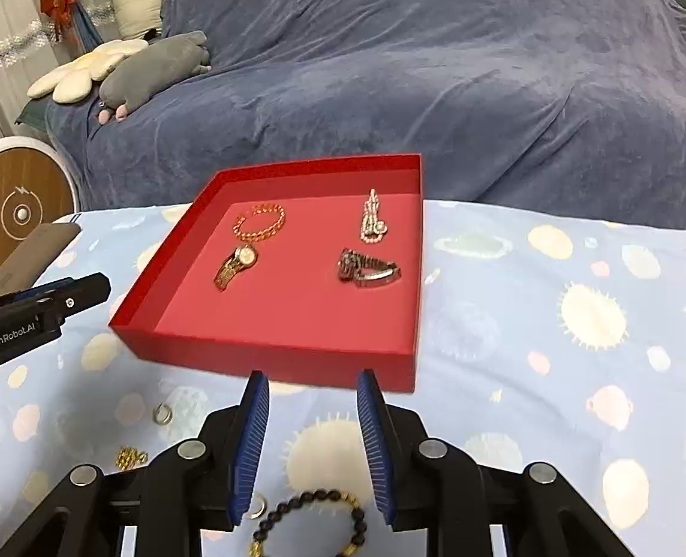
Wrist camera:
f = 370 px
1. hey which is further back, the brown phone-like slab at (x=29, y=258) or pixel (x=143, y=184)
pixel (x=143, y=184)
2. How much distance lies between pixel (x=143, y=184) and the blue-covered sofa at (x=430, y=44), point to point? In centimetres, please.
93.7 cm
3. Find the depth of pixel (x=626, y=357). In centimetres, please.
21.7 cm
4. Looking at this photo, would you say the red tray at (x=263, y=359) is nearer to the camera than the blue-covered sofa at (x=430, y=44)? Write 1 for yes and 0 for no.
1
5. Please verify whether the lens is less than 60 cm from the silver watch at (x=367, y=267). Write 1 for yes and 0 for no.
1
